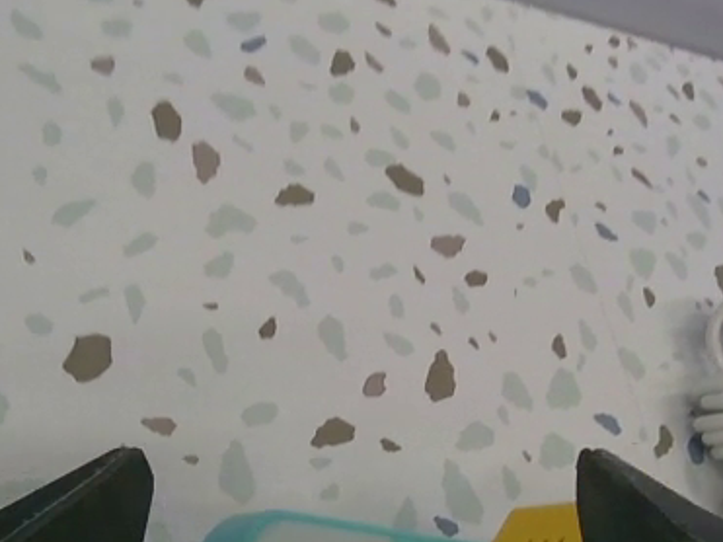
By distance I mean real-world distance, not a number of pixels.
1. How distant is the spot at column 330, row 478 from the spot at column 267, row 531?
0.07 metres
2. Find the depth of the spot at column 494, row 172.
0.40 metres
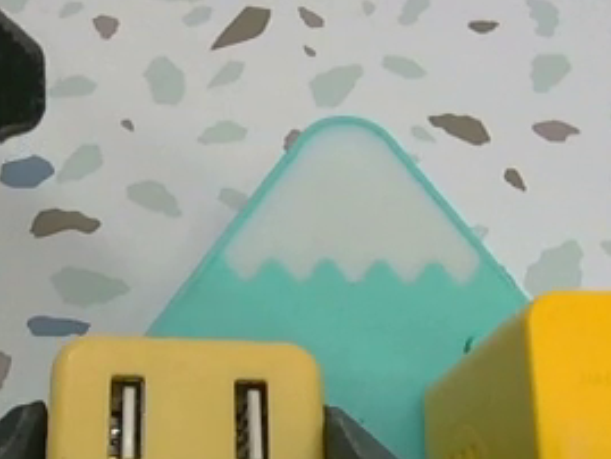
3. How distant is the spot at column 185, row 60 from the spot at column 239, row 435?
0.19 metres
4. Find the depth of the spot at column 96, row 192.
0.26 metres
